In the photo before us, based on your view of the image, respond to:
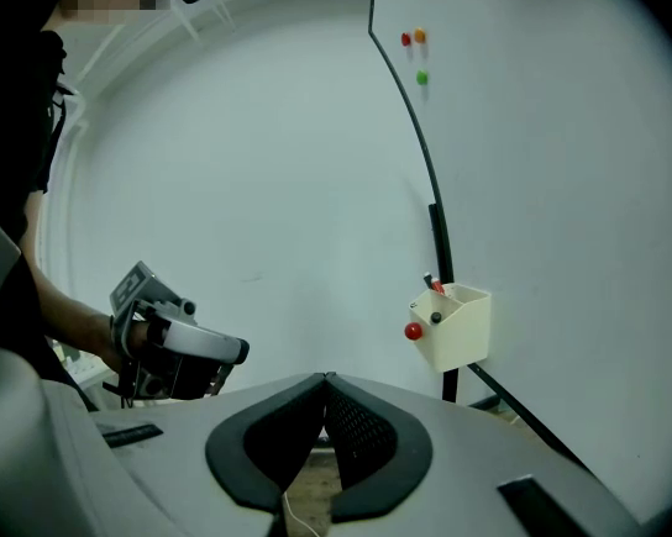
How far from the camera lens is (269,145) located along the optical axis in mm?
781

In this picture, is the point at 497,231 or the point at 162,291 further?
the point at 497,231

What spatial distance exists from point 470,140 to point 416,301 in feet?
0.929

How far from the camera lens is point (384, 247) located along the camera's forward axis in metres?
0.778

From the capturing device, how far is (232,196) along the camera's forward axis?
79.7cm

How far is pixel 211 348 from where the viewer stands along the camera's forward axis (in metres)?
0.139

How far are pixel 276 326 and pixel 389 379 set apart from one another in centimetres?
60.0

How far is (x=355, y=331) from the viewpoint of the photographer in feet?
2.608

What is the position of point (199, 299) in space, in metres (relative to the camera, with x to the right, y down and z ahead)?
(-0.701, 0.152, 0.822)

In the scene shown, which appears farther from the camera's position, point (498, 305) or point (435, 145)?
point (435, 145)

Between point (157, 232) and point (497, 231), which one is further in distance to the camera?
point (157, 232)

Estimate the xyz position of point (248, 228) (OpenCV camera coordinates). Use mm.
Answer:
(-396, -184, 799)

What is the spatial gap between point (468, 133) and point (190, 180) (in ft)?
3.829

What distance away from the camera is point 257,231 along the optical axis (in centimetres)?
79.8

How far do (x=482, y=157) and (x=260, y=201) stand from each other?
2.689ft

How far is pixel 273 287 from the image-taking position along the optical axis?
80.3cm

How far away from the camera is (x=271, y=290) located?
2.637 ft
